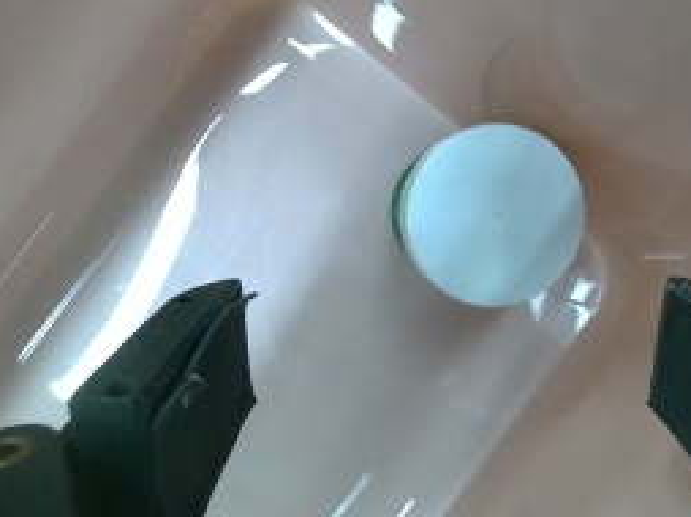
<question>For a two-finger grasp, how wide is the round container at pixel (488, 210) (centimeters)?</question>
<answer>roughly 4.0 cm</answer>
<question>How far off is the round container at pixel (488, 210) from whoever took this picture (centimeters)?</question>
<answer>Maybe 13.0 cm.</answer>
